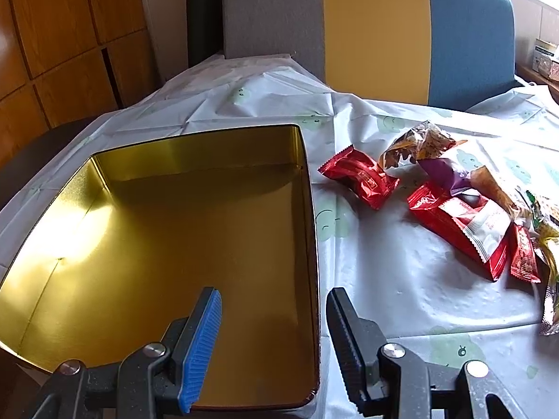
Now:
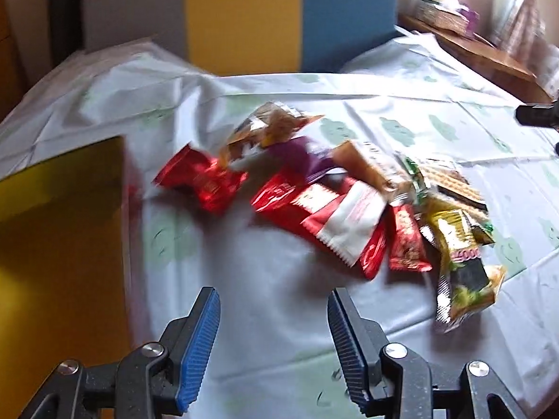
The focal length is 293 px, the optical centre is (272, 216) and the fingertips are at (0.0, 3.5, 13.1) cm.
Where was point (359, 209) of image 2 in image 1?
[492, 219]
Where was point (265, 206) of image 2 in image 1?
[418, 206]
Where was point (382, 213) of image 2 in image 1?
[507, 228]
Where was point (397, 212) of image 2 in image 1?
[518, 230]
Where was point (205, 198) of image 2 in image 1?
[366, 191]
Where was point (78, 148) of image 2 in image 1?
[246, 127]
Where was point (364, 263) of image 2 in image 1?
[491, 266]
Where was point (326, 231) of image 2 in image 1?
[468, 230]
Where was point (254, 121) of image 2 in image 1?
[415, 134]
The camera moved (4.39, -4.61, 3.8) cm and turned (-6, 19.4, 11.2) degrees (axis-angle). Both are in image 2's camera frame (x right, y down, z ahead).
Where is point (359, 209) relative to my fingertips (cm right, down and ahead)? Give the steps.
In image 1: (492, 219)
Lens distortion: too large to triangulate
Depth by eye ≈ 21.4 cm
Right of the camera ≈ 6.5 cm
Down from the camera ≈ -0.6 cm
Offset = (right, down, depth) - fingertips = (6.5, -0.6, 21.4) - (0.0, 3.5, 13.1) = (6.5, -4.1, 8.3) cm
If I closed now, would that point be between the fingertips? no
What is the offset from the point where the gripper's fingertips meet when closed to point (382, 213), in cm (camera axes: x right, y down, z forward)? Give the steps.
In image 1: (507, 228)
Lens distortion: too large to triangulate
Depth by eye ≈ 24.2 cm
Right of the camera ≈ 9.5 cm
Down from the camera ≈ -0.3 cm
Offset = (right, down, depth) - fingertips = (9.5, -0.3, 24.2) - (0.0, 3.5, 13.1) = (9.5, -3.8, 11.1) cm
If I closed now, would that point be between the fingertips? no
